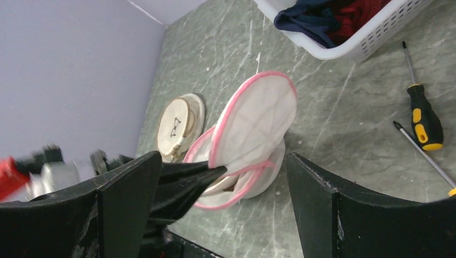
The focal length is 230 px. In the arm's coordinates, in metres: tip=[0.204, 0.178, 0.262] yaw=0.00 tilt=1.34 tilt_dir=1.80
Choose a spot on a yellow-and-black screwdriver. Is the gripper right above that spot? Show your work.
Yellow-and-black screwdriver: at (426, 126)
Where the gripper would land: (357, 191)
Gap right in the image ≈ 0.095 m
Gap up in the image ≈ 0.063 m
Image right, in the arm's axes = (cos(yaw), sin(yaw)) = (cos(0.00), sin(0.00)) = (1.000, 0.000)
Image up, in the arm's axes = (-sin(yaw), cos(yaw)) = (0.000, 1.000)
Move = gap right × image right + gap up × image up = 0.095 × (1.000, 0.000) + 0.063 × (0.000, 1.000) = (0.095, 0.063) m
Goal = tip + move = (0.204, 0.178) + (0.095, 0.063) = (0.299, 0.241) m
Distance to move = √(0.095² + 0.063²) = 0.114 m
Lined up (within 0.02 m)? 0.114 ≥ 0.02, so no
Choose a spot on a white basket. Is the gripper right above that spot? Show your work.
White basket: at (372, 41)
Where the gripper would land: (357, 191)
Gap right in the image ≈ 0.070 m
Gap up in the image ≈ 0.185 m
Image right, in the arm's axes = (cos(yaw), sin(yaw)) = (cos(0.00), sin(0.00)) = (1.000, 0.000)
Image up, in the arm's axes = (-sin(yaw), cos(yaw)) = (0.000, 1.000)
Move = gap right × image right + gap up × image up = 0.070 × (1.000, 0.000) + 0.185 × (0.000, 1.000) = (0.070, 0.185) m
Goal = tip + move = (0.204, 0.178) + (0.070, 0.185) = (0.274, 0.363) m
Distance to move = √(0.070² + 0.185²) = 0.198 m
Lined up (within 0.02 m)? 0.198 ≥ 0.02, so no
